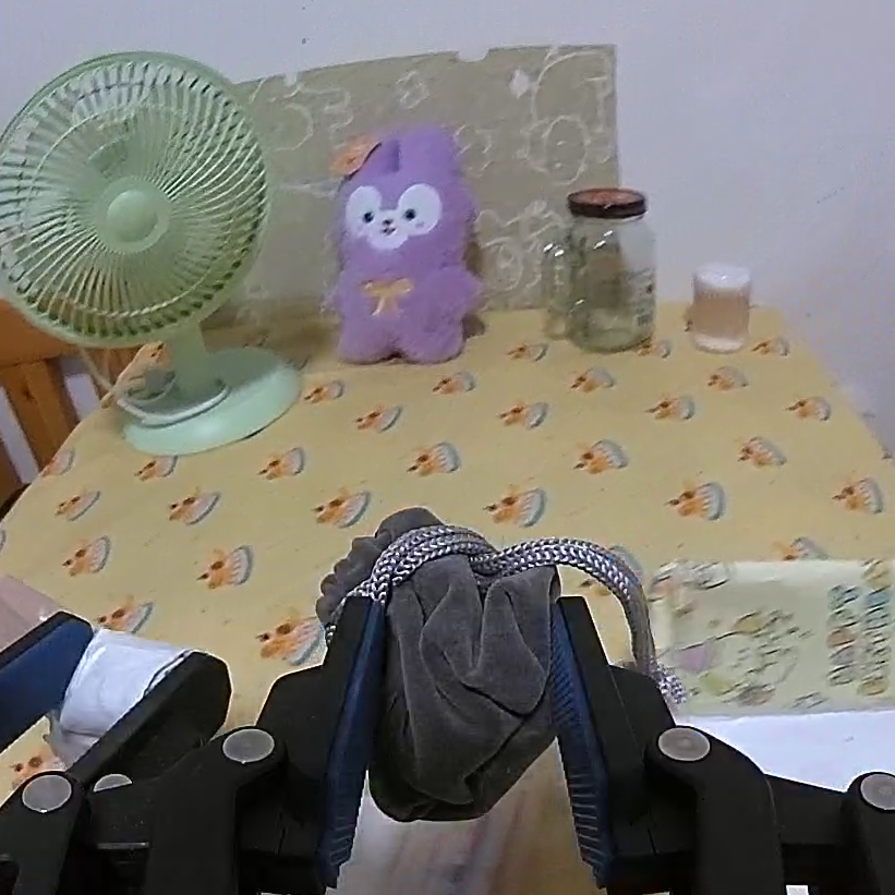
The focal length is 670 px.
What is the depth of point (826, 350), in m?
0.718
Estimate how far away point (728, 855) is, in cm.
5.7
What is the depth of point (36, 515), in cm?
47.2
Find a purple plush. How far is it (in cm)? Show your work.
Location: (403, 290)
Edge pixels: (337, 244), (467, 244)
Apparent size = 467 - 337 = 130 px
Actual size: about 12.0 cm
Distance from the camera = focal length * actual size / apparent size = 670 * 12.0 / 130 = 61.8 cm
